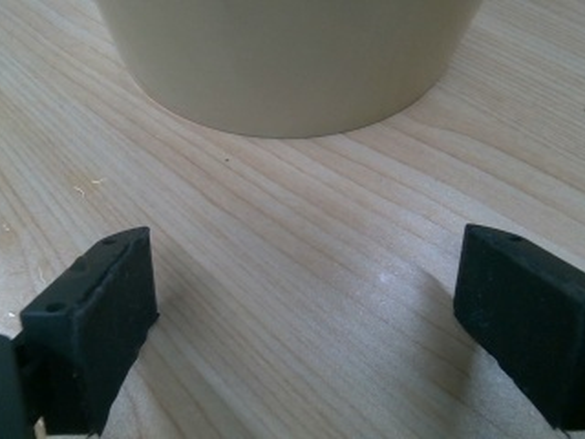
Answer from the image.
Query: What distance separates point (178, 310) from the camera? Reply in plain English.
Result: The distance from the camera to point (178, 310) is 10.1 cm.
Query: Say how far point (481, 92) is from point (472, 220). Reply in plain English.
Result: The Euclidean distance from point (481, 92) to point (472, 220) measures 5.4 cm.
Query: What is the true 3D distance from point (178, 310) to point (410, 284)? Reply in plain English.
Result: As the crow flies, point (178, 310) to point (410, 284) is 6.1 cm.
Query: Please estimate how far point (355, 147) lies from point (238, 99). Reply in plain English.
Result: The actual distance between point (355, 147) and point (238, 99) is close to 4.0 cm.
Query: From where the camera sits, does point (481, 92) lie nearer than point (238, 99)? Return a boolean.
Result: false
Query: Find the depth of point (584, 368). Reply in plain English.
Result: In camera coordinates, point (584, 368) has a depth of 6.3 cm.
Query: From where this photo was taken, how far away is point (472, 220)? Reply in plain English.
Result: The camera sees point (472, 220) at a depth of 11.8 cm.
